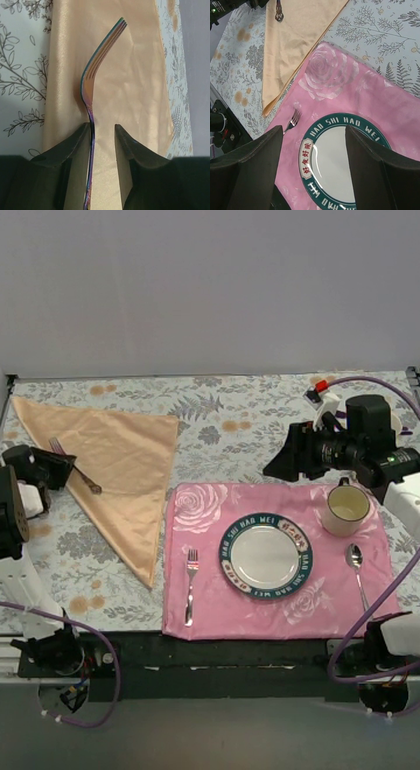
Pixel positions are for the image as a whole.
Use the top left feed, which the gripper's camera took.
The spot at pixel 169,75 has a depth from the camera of 32.6 centimeters.
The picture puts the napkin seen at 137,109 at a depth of 23.4 centimeters.
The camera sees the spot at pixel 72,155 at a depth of 7.8 centimeters.
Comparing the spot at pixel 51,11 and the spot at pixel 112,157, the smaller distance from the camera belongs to the spot at pixel 51,11.
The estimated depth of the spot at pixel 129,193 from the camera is 6.5 centimeters.
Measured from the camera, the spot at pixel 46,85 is 11.4 centimeters away.
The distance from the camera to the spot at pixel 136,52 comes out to 20.4 centimeters.
